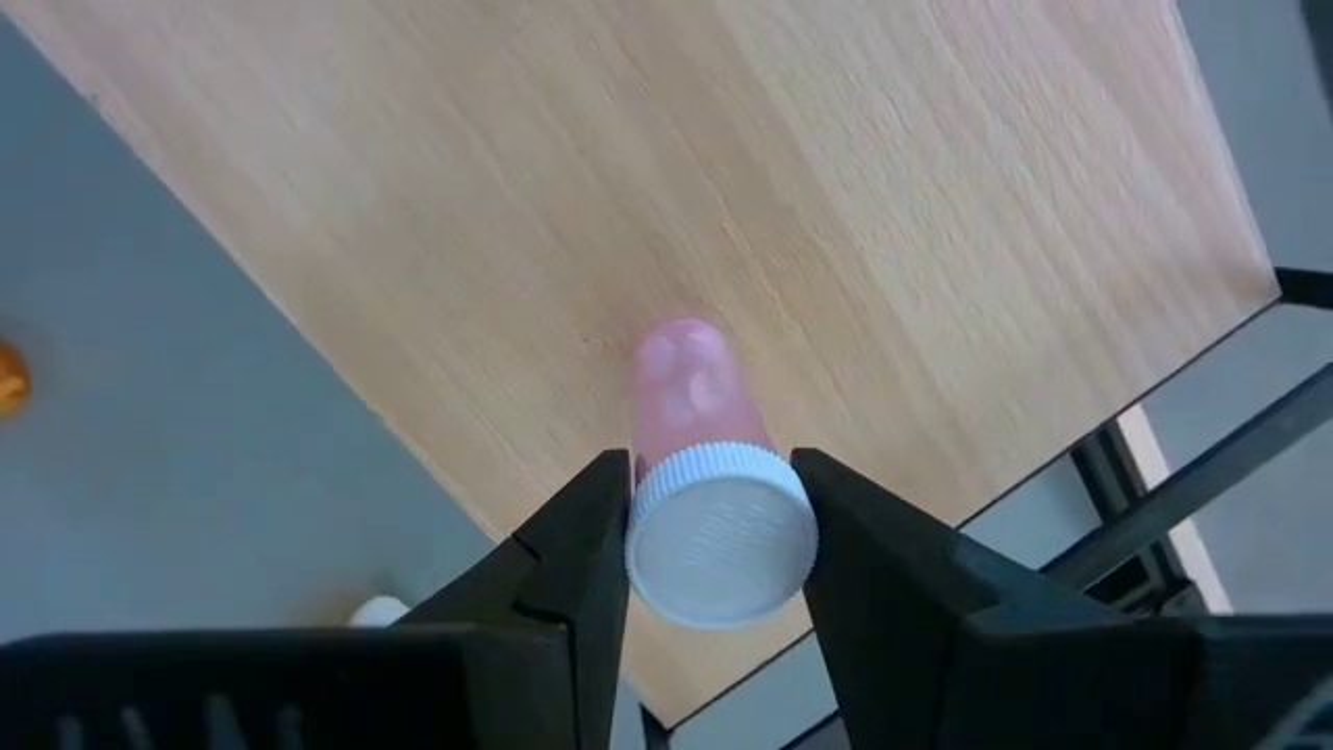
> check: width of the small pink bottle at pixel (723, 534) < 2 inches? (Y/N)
Y
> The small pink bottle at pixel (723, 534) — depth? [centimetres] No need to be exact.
9 centimetres
